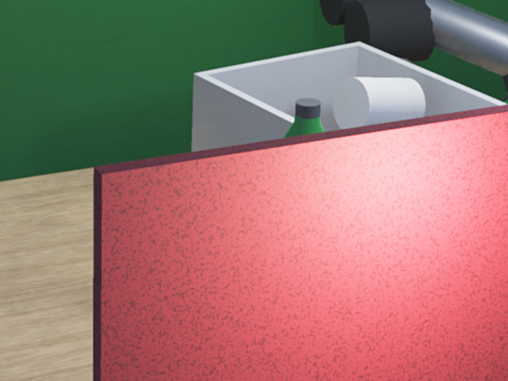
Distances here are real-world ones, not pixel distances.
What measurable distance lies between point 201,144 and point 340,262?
733 mm

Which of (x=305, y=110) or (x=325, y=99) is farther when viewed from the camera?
(x=325, y=99)

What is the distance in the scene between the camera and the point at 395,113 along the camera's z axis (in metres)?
2.365

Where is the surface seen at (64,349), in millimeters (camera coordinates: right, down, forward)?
(-231, 195, 2100)

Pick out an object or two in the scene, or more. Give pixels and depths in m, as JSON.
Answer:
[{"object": "mug", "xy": [377, 101], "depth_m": 2.343}]

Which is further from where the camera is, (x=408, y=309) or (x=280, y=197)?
(x=408, y=309)

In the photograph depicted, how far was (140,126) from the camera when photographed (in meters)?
2.773

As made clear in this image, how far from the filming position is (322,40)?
2.879m

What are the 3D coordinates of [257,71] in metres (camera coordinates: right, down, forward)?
(0.005, -0.170, 2.455)

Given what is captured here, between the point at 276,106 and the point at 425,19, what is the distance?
322 mm

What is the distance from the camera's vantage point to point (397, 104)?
7.758 ft

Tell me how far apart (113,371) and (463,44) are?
1.170 meters

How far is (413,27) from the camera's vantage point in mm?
2658

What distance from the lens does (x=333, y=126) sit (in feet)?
8.461

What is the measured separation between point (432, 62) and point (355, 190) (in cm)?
134.2

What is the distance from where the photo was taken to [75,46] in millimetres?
2667

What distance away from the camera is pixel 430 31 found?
266.9 cm

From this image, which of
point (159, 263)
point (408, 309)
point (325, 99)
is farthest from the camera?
point (325, 99)
